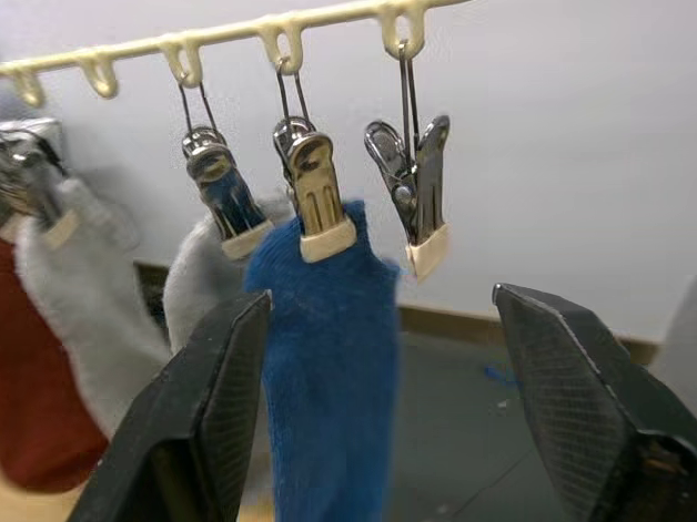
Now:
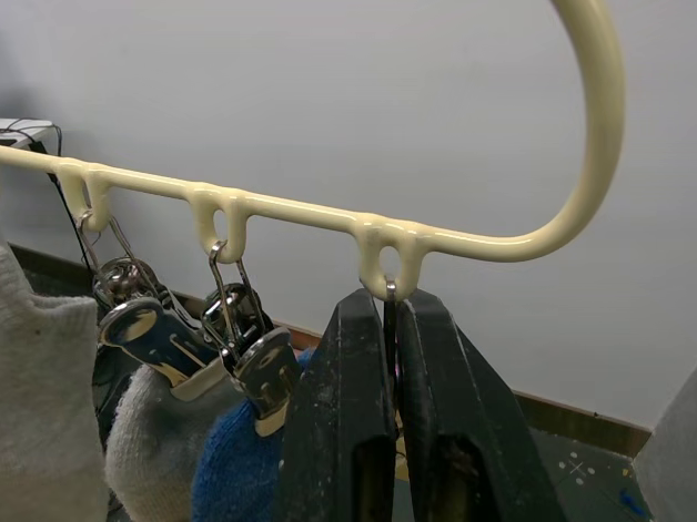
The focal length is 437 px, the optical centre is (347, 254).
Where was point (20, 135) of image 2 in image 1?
[26, 135]
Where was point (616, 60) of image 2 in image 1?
out of view
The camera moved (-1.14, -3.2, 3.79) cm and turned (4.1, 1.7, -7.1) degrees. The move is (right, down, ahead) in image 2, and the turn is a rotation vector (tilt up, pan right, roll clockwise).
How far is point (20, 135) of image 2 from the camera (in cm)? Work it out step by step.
Same point in image 1: (26, 135)
Lens distortion: small
With the camera's turn undone = (26, 135) rotated by (-4.1, -1.7, 7.1) degrees = (28, 126)
Disparity in y = 126 − 135 = -9 px, too small to triangulate
Depth by eye ≈ 89.5 cm
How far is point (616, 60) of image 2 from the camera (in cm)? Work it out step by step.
Same point in image 1: out of view, so can't triangulate
Depth by eye ≈ 6.9 cm
